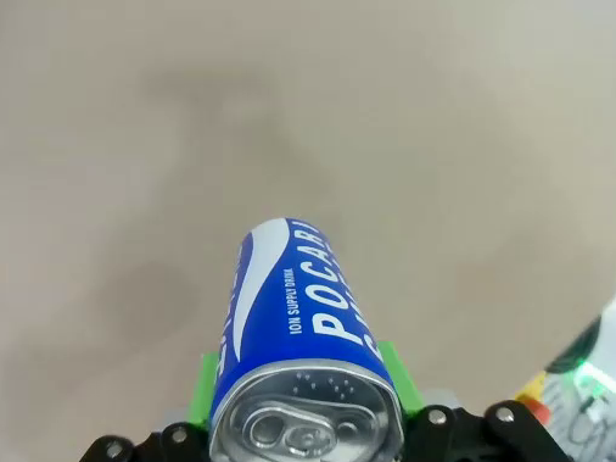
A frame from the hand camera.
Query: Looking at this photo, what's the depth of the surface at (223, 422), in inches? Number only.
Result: 4.4
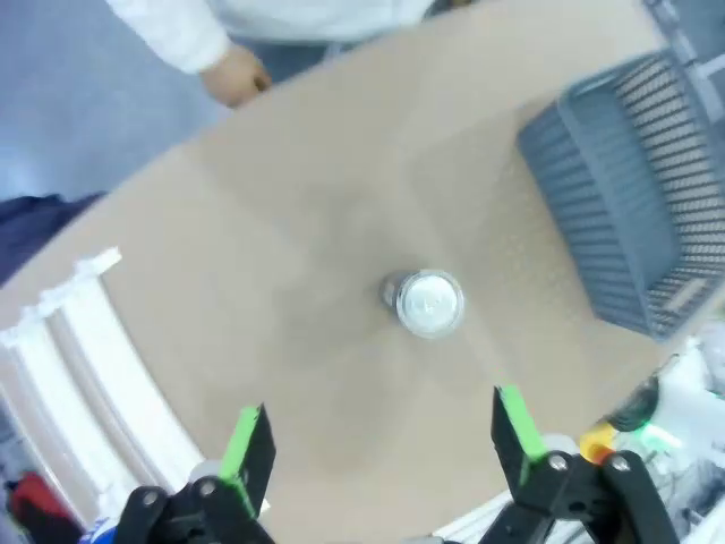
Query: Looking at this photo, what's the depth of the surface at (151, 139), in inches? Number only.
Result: 47.2
